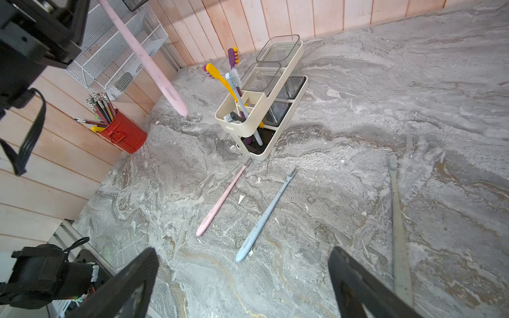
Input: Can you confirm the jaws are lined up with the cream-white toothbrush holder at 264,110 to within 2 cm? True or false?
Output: False.
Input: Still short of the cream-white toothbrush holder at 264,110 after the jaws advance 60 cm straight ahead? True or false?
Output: False.
